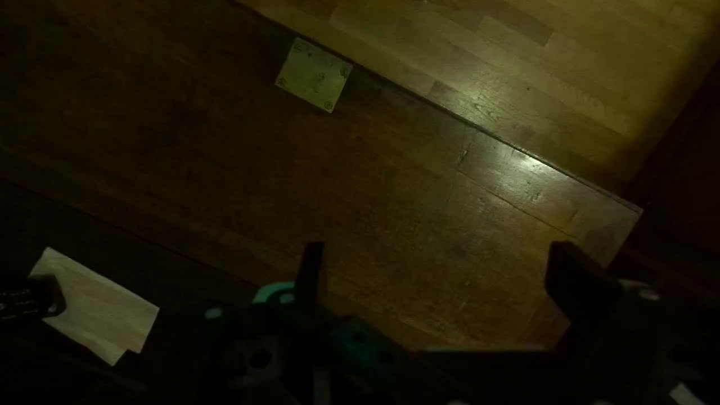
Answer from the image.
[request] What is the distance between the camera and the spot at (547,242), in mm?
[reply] The depth is 573 mm.
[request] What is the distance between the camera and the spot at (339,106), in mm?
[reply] The depth is 528 mm.
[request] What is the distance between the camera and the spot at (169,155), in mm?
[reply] The depth is 542 mm.
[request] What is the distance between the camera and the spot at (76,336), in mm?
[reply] The depth is 602 mm.
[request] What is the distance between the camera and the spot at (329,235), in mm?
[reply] The depth is 571 mm.
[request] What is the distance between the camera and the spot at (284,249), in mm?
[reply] The depth is 574 mm.
